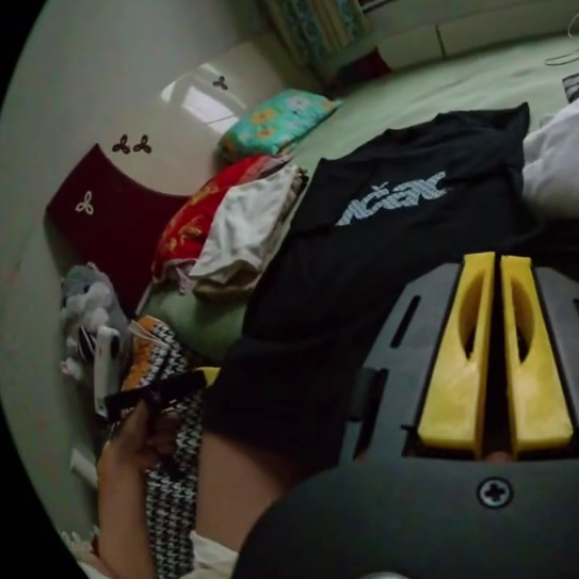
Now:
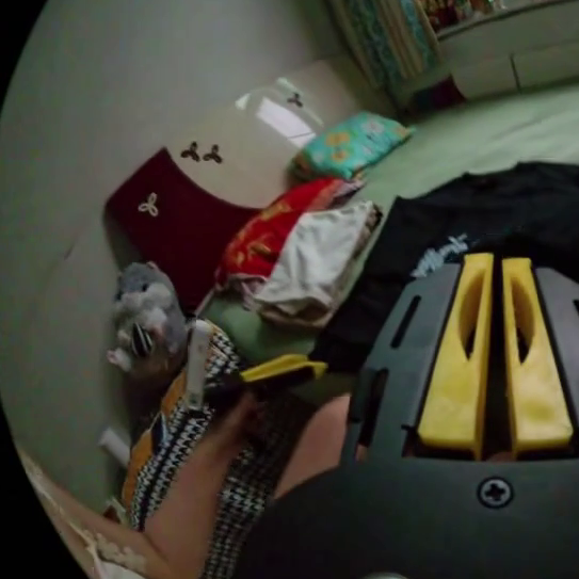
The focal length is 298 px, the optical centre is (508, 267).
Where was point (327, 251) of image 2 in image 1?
[254, 216]
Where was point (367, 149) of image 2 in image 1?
[293, 124]
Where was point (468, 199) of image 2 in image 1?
[390, 152]
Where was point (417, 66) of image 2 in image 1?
[342, 39]
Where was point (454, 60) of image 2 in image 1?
[379, 31]
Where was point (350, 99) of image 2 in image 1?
[274, 78]
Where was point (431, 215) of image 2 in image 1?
[354, 171]
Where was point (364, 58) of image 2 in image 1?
[288, 36]
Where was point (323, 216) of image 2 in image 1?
[250, 187]
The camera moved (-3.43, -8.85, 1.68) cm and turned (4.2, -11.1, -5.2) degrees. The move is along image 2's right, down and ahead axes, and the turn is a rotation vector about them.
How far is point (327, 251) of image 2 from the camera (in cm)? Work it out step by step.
Match in image 1: (254, 216)
Lens distortion: too large to triangulate
Estimated depth ≈ 69.3 cm
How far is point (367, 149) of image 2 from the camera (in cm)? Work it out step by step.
Match in image 1: (293, 124)
Lens distortion: too large to triangulate
Estimated depth ≈ 132.7 cm
